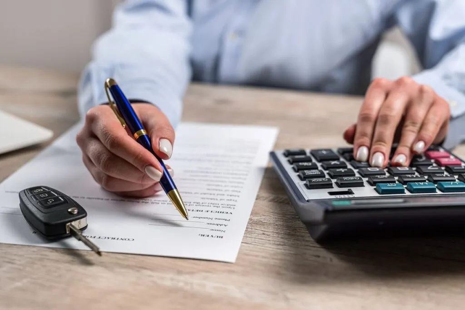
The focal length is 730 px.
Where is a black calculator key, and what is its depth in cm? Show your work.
Position in the image: (318, 183)
Edge pixels: (305, 184), (332, 182)
Span in the image = √((332 - 305)² + (184 - 182)²) = 27 px
Actual span ≈ 2.1 cm
Depth = focal length × actual span / span in the image = 730 × 2.1 / 27 = 56.8 cm
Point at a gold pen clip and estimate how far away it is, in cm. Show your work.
Position in the image: (112, 102)
Edge pixels: (106, 79), (123, 127)
Span in the image = √((123 - 106)² + (127 - 79)²) = 51 px
Actual span ≈ 4.3 cm
Depth = focal length × actual span / span in the image = 730 × 4.3 / 51 = 61.5 cm
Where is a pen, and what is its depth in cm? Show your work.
Position in the image: (140, 138)
Edge pixels: (106, 80), (188, 218)
Span in the image = √((188 - 106)² + (218 - 80)²) = 161 px
Actual span ≈ 13.3 cm
Depth = focal length × actual span / span in the image = 730 × 13.3 / 161 = 60.3 cm
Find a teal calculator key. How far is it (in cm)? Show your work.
Position in the image: (389, 188)
Edge pixels: (375, 188), (404, 189)
Span in the image = √((404 - 375)² + (189 - 188)²) = 29 px
Actual span ≈ 2.2 cm
Depth = focal length × actual span / span in the image = 730 × 2.2 / 29 = 55.4 cm
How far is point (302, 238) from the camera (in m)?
0.538
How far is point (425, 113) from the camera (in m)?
0.676
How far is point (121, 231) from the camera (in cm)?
54.3
